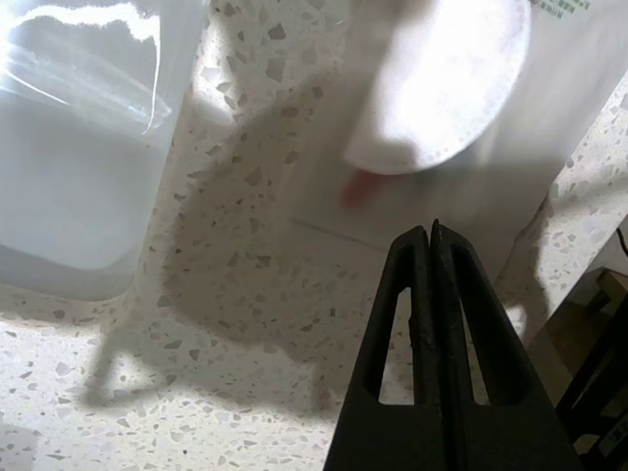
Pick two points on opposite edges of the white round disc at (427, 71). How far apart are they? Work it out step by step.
Actual span ~ 3.2 cm
Endpoints: (384, 54), (505, 102)
Span in the image = sqrt((505 - 384)**2 + (102 - 54)**2) = 130 px
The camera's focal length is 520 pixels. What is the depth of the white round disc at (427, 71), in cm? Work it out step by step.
Depth = focal length * actual span / span in the image = 520 * 3.2 / 130 = 12.8 cm
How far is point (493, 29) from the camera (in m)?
0.121
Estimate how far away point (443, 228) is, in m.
0.127
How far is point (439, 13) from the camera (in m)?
0.119
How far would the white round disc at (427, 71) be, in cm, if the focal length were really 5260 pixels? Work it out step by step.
Depth = focal length * actual span / span in the image = 5260 * 3.2 / 130 = 129.5 cm
